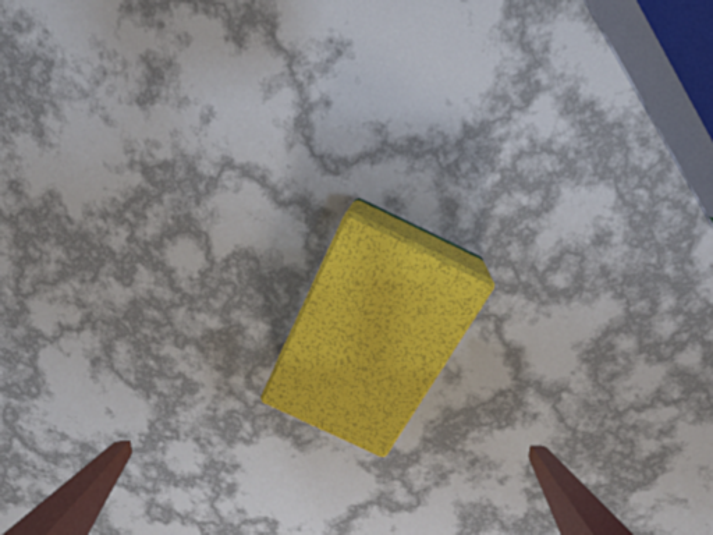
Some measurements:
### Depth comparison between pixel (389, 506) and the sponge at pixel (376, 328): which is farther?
My answer is pixel (389, 506).

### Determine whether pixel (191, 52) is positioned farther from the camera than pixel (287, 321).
No

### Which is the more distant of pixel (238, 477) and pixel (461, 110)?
The farther one is pixel (238, 477).

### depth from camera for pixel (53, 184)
Its depth is about 22.8 centimeters.

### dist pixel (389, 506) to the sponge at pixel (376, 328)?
~14.7 centimeters

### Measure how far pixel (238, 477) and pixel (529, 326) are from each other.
About 20.4 centimeters.

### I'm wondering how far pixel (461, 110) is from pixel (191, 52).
About 12.5 centimeters apart.

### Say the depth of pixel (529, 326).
Its depth is about 22.2 centimeters.

